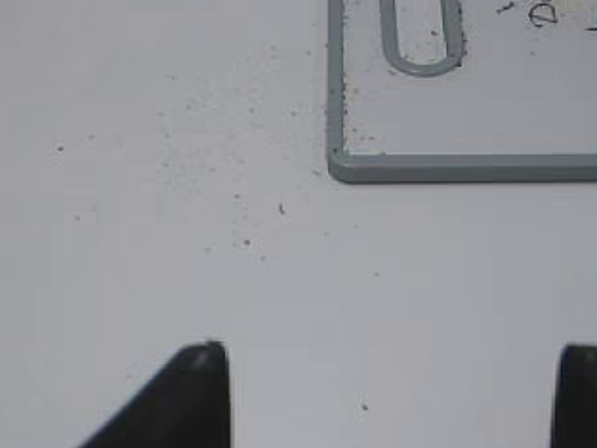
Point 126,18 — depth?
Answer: It's about 49.3 centimeters away.
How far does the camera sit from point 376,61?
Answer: About 45.7 centimeters.
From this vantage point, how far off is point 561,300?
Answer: Looks like 37.4 centimeters.
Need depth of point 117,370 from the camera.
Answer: Roughly 37.4 centimeters.
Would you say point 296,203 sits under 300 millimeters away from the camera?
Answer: No
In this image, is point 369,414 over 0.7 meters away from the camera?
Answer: No
